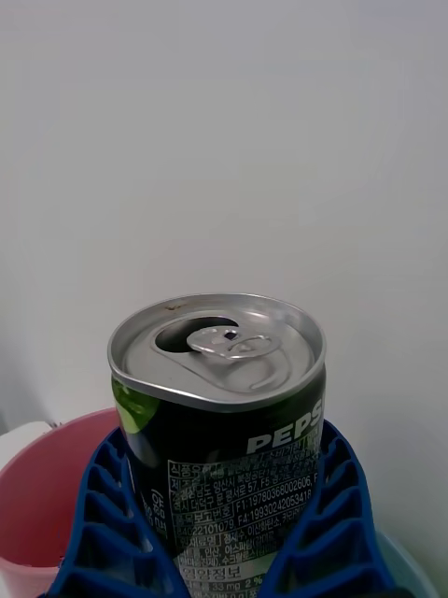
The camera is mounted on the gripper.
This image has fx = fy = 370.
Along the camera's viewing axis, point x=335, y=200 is 187 millimeters out.
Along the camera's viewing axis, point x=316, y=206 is 195 millimeters out.
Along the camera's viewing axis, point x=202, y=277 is 275 millimeters out.
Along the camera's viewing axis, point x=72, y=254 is 412 millimeters out.
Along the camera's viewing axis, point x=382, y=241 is 178 millimeters out.
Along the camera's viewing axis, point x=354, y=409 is 219 millimeters out.
